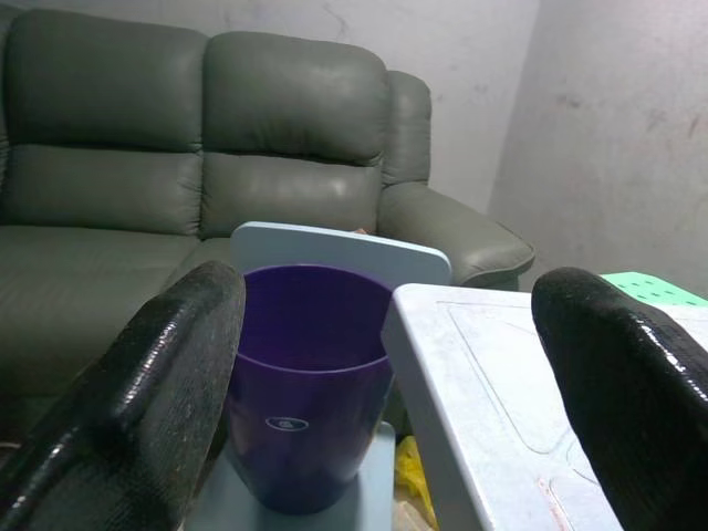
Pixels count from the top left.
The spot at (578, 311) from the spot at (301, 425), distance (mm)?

523

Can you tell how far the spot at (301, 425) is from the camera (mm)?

557

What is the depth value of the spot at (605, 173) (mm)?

1160

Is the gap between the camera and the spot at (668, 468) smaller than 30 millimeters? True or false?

False.

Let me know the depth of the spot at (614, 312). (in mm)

75

